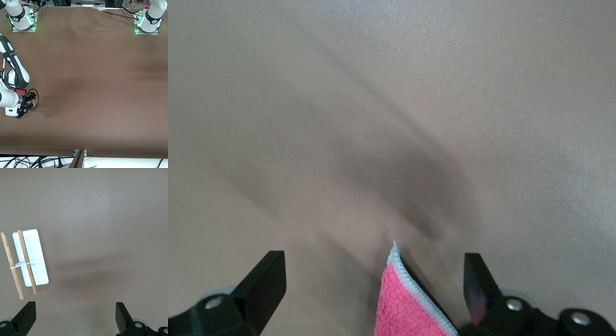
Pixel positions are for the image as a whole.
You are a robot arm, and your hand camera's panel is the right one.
Distance from the claw tips to the small bright pink towel at column 409, row 306 is estimated at 3.5 cm.
